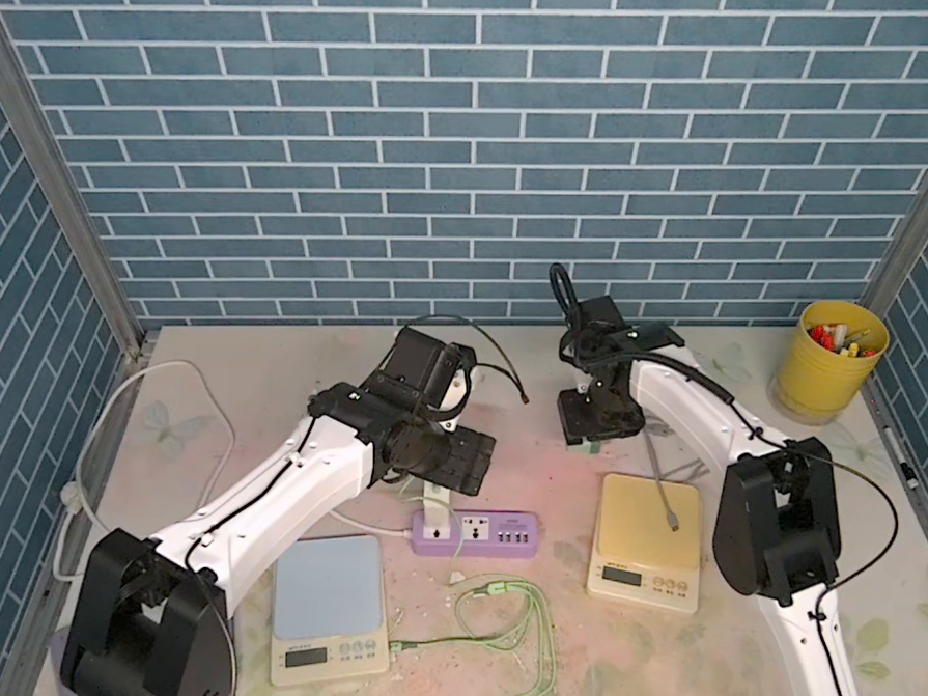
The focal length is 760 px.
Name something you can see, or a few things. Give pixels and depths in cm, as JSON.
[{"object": "purple power strip", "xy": [473, 531], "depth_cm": 97.3}, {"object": "white charger adapter", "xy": [436, 497], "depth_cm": 94.0}, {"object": "blue electronic scale", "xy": [326, 627], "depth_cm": 89.5}, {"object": "green charging cable", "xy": [533, 601], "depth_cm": 93.2}, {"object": "white power strip cable", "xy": [69, 488], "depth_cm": 106.1}, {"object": "yellow pen cup", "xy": [832, 356], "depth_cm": 101.9}]
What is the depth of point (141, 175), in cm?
104.5
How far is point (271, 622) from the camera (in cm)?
90.4
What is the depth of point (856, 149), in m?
1.03
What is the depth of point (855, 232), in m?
1.13
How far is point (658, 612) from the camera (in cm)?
93.5
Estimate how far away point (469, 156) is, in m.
1.03
